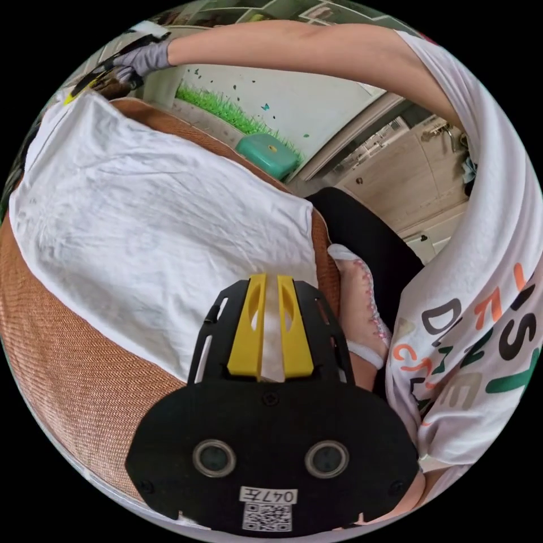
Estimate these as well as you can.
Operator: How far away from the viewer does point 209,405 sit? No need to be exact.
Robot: 4 cm.
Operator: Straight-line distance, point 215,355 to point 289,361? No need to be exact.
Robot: 3 cm.
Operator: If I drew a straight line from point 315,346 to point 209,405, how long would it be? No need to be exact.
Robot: 5 cm.
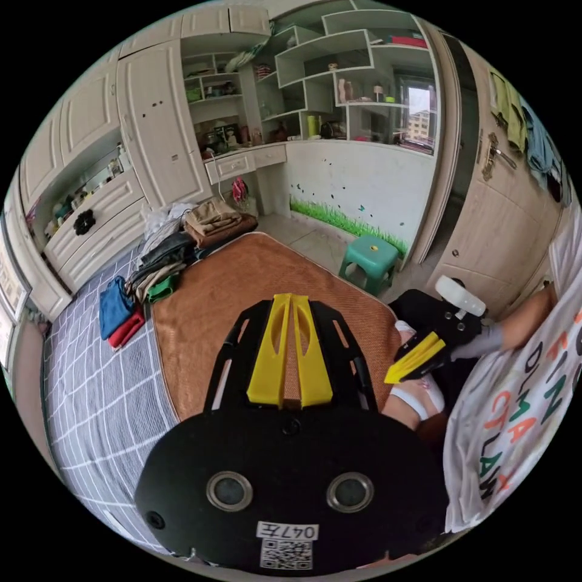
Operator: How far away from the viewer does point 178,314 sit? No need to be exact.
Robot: 87 cm.
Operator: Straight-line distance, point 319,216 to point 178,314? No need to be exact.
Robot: 237 cm.
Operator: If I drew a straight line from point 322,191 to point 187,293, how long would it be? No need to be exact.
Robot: 216 cm.
